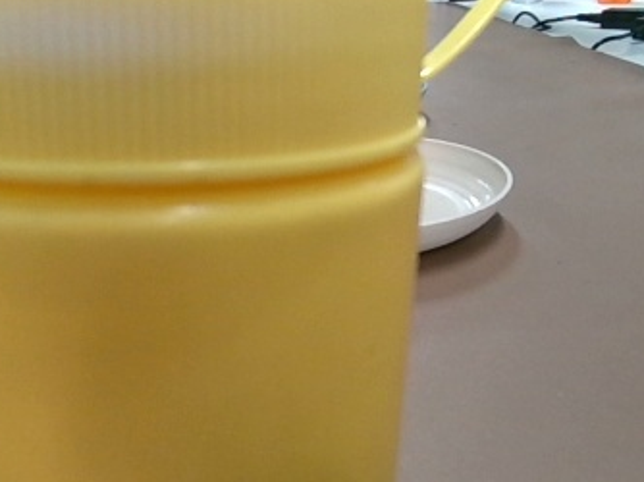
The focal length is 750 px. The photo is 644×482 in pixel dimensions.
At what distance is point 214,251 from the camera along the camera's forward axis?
0.233 feet

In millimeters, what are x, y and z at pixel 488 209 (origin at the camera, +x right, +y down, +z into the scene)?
(89, -17, 416)

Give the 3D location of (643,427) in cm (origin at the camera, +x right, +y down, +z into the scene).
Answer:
(11.1, 6.5, 26.8)

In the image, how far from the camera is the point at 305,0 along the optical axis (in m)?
0.071

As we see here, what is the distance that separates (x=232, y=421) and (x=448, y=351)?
25.0 centimetres

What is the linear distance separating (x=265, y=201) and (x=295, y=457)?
2.9 cm

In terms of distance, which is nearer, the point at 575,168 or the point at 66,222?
the point at 66,222

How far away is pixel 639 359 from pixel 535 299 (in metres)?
0.062

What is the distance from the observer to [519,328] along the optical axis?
0.336 metres

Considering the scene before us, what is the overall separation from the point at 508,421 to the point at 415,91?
0.689 feet

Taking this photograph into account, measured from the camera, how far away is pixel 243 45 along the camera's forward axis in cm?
6.9

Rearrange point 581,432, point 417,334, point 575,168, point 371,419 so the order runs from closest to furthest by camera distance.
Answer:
1. point 371,419
2. point 581,432
3. point 417,334
4. point 575,168

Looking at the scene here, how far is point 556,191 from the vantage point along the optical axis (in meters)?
0.507

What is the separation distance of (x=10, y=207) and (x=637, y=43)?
1202mm

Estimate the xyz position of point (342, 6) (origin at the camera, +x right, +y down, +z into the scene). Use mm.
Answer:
(2, -23, 74)

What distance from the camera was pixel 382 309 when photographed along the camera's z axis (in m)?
0.086

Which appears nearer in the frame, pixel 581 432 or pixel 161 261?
pixel 161 261

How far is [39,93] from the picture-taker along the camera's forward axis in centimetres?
6.7

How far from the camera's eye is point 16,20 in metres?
0.065

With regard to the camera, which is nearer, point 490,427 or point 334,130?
point 334,130

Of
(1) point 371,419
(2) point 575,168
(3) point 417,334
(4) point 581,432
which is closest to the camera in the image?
(1) point 371,419

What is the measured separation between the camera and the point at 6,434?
0.250 ft
